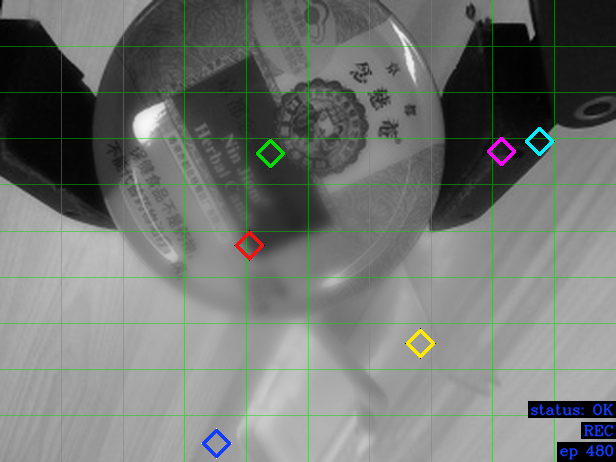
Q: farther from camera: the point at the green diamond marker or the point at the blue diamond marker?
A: the point at the blue diamond marker
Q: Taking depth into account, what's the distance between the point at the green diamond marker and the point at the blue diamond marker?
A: 0.236m
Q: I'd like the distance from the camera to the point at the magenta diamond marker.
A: 0.062m
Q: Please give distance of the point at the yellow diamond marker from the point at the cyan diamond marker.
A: 0.181m
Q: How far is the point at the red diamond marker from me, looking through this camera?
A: 0.078m
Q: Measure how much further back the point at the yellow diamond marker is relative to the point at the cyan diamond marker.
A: 0.163m
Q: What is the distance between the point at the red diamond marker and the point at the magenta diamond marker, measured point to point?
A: 0.046m
